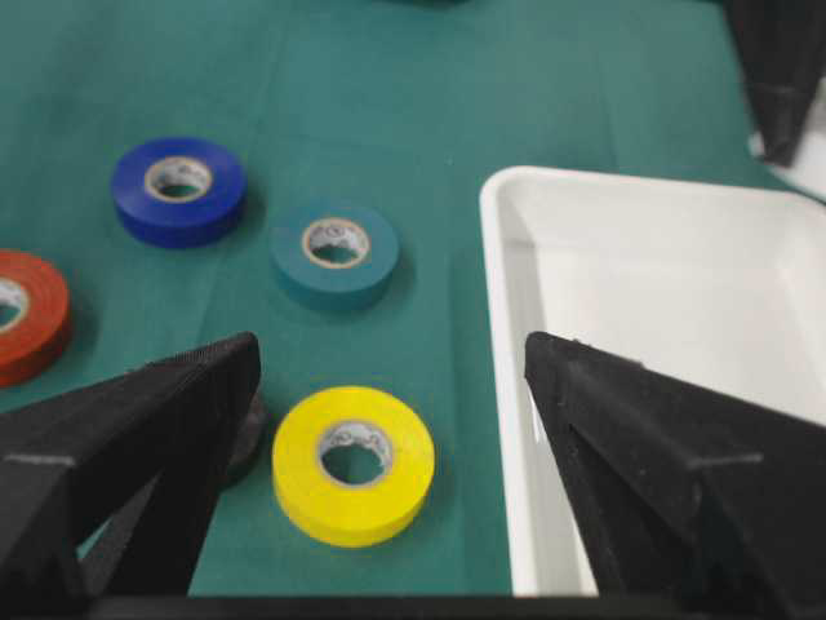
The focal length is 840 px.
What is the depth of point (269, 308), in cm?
45.1
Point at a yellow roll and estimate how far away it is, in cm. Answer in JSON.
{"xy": [340, 513], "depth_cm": 36.5}
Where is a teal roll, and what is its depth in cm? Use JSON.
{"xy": [333, 251], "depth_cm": 47.9}
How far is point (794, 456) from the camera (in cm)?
8.8
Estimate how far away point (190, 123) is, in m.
0.533
